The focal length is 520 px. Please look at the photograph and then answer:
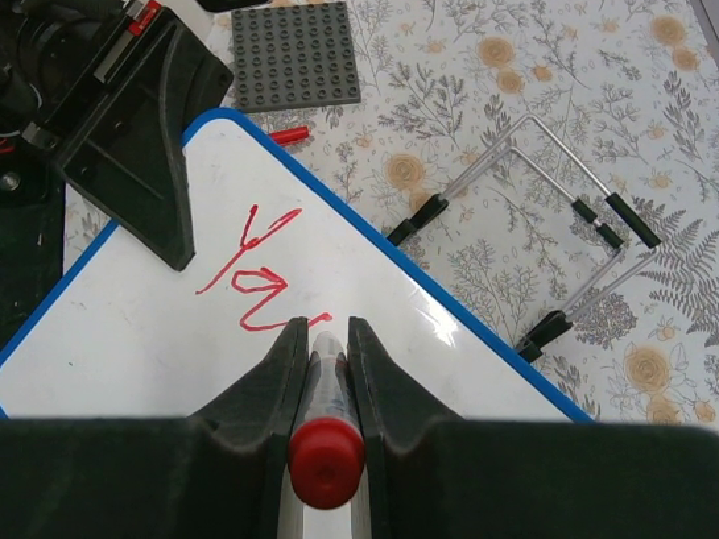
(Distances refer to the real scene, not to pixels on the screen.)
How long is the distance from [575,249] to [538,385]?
0.32 m

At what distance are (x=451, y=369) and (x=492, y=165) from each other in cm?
34.9

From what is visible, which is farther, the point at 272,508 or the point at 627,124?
the point at 627,124

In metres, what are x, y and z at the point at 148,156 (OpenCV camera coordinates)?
(-0.106, -0.057, 0.254)

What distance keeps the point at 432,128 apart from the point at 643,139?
222 millimetres

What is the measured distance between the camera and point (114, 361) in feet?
0.83

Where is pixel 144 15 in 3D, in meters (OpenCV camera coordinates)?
(-0.106, -0.126, 0.248)

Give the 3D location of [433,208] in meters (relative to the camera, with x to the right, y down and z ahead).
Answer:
(0.066, -0.055, 0.473)

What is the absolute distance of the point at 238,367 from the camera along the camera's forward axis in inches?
9.55

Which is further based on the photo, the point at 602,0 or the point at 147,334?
the point at 602,0

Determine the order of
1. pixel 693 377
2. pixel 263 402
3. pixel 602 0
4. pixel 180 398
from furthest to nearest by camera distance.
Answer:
pixel 602 0 → pixel 693 377 → pixel 180 398 → pixel 263 402

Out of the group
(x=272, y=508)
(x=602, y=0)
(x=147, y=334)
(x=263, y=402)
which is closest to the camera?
(x=272, y=508)

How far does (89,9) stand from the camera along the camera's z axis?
274 mm

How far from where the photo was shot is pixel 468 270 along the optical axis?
1.621ft

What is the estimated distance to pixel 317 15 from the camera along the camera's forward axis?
56.2cm

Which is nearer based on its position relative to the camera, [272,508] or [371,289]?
[272,508]

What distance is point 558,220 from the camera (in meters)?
0.52

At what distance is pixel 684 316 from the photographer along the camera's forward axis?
494mm

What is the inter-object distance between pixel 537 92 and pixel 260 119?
29.6 cm

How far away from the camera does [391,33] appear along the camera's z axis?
570mm

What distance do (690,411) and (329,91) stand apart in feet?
1.49

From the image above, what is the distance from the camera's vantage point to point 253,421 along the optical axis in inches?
3.13

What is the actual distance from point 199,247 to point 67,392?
101 mm
